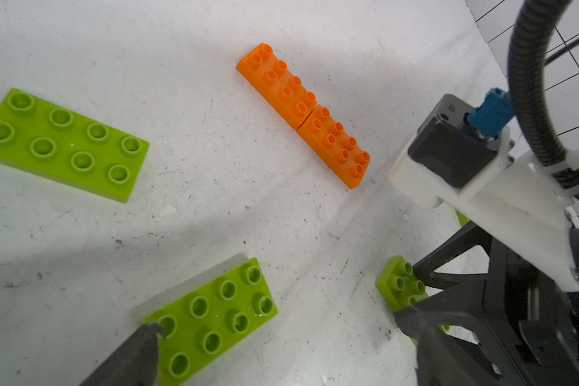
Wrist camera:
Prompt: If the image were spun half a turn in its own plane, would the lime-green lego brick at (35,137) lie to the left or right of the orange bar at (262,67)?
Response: right

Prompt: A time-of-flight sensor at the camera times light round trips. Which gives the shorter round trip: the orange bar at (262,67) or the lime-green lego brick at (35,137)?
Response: the lime-green lego brick

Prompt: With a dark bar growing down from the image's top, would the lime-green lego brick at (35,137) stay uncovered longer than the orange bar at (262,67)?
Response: yes

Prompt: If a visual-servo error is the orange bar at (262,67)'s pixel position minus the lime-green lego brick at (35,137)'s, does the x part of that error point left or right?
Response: right

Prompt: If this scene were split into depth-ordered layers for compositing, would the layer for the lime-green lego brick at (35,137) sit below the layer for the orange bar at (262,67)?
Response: no

